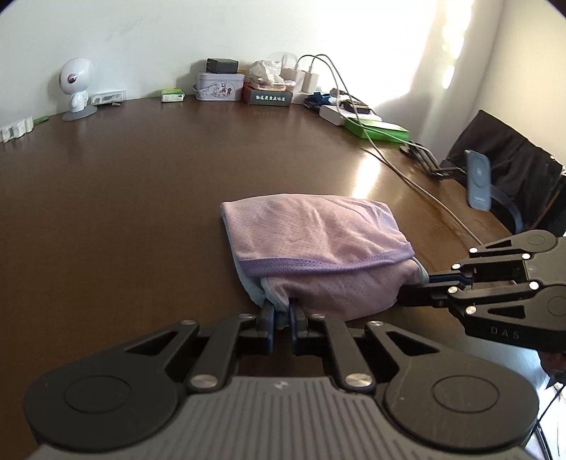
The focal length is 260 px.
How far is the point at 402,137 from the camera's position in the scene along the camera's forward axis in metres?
0.53

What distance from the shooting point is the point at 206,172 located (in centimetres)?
28.9

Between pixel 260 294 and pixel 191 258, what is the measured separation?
0.07 meters

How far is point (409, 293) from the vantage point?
17.1 cm

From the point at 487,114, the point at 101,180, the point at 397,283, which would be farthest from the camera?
the point at 487,114

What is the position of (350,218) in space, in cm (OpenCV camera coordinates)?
(4.6, -1.4, 18.0)

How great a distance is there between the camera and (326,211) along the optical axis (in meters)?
0.19

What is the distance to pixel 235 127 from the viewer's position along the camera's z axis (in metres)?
0.41

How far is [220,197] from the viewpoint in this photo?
257 millimetres

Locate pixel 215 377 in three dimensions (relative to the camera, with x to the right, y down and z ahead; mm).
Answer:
(-17, 35, 58)

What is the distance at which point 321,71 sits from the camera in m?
0.63

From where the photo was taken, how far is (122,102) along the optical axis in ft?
1.52

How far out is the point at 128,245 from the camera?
189mm

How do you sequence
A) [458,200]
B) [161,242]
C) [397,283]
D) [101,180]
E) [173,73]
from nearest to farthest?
[397,283] → [161,242] → [101,180] → [458,200] → [173,73]

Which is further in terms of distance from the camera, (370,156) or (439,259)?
(370,156)

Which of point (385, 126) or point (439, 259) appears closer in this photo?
point (439, 259)

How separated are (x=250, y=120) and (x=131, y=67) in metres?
0.34

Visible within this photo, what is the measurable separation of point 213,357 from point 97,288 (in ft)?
0.47

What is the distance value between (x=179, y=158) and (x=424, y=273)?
294mm

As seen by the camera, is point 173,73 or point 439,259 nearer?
point 439,259

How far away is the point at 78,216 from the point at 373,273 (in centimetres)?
26.3

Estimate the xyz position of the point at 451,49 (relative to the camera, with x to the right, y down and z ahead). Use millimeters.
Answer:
(659, -739, 677)

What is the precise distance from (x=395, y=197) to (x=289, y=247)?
9.09 inches
